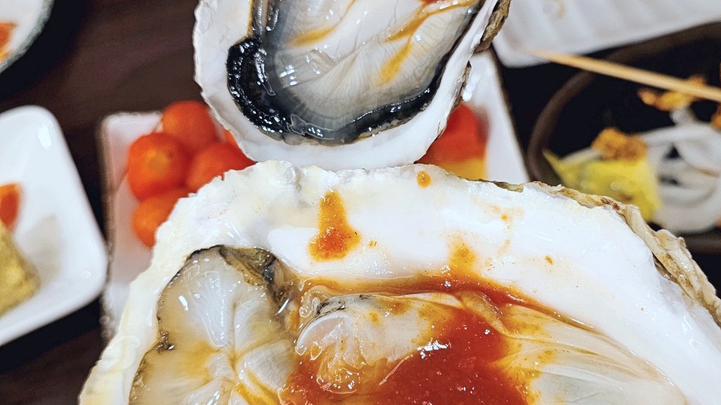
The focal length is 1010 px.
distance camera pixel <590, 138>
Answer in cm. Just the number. 40.0
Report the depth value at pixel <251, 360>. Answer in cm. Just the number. 26.7
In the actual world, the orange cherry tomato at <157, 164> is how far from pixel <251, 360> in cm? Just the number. 15.0
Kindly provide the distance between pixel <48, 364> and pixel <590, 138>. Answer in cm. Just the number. 22.5
